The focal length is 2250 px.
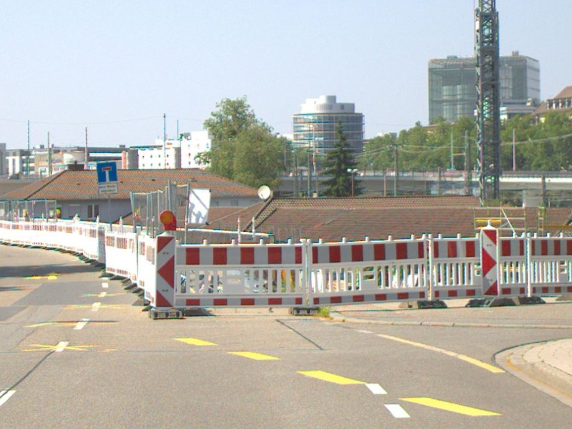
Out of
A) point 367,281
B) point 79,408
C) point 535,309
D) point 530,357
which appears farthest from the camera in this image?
point 367,281

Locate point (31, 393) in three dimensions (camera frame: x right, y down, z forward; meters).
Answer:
(-2.13, 1.49, 18.78)

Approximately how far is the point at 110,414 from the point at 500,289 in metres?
18.4

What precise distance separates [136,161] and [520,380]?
4643 cm

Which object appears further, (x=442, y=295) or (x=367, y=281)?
(x=367, y=281)

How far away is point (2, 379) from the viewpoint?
20358 millimetres

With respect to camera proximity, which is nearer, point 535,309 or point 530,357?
point 530,357

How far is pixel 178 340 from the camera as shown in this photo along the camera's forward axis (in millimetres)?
26389

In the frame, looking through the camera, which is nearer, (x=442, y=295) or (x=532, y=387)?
(x=532, y=387)

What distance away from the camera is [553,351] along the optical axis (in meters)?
23.0

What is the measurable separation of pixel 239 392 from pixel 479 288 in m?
15.8

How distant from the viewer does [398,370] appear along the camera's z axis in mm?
20937

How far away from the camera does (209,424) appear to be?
1598 cm

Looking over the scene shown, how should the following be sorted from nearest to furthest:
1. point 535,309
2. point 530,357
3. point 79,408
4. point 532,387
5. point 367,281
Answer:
point 79,408 < point 532,387 < point 530,357 < point 535,309 < point 367,281

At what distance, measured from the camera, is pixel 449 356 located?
74.4 ft

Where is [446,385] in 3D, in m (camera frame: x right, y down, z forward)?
(1.38, 1.46, 19.40)

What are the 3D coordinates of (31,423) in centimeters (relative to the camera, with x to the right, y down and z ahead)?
(-184, 150, 1626)

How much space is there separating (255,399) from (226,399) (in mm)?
245

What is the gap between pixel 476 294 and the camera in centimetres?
3450

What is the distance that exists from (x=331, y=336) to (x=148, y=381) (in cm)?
712

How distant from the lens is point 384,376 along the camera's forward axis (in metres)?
20.4

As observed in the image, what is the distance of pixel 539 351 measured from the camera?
23.2 metres

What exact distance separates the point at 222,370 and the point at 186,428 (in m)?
5.13
